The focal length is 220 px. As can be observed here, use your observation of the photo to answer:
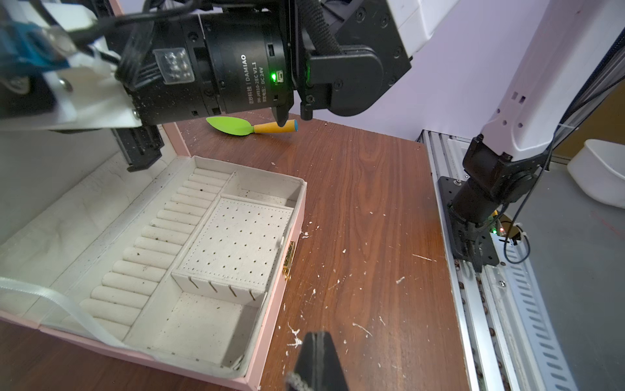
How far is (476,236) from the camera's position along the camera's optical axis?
36.9 cm

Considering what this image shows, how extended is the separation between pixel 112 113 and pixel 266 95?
0.297 ft

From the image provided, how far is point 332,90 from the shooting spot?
166 mm

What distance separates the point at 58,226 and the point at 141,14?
0.202 m

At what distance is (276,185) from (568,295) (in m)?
0.464

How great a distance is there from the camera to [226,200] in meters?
0.288

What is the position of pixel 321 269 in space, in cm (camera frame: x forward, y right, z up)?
(32.1, 1.4, -8.4)

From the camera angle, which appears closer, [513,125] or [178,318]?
[178,318]

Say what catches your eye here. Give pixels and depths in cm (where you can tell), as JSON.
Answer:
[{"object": "white lid ribbon", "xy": [67, 304]}, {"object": "green toy shovel", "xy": [233, 126], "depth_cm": 52.7}]

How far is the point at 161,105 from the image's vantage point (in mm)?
140

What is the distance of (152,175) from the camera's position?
28.3 centimetres

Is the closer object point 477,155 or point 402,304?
point 402,304

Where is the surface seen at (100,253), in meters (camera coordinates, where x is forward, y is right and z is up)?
(0.221, -0.215, -0.043)

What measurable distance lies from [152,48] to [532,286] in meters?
0.513

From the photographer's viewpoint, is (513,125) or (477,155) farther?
(477,155)

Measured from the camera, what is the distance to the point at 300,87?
0.544ft

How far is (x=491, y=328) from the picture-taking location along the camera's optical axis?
0.295 metres

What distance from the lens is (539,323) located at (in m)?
0.297
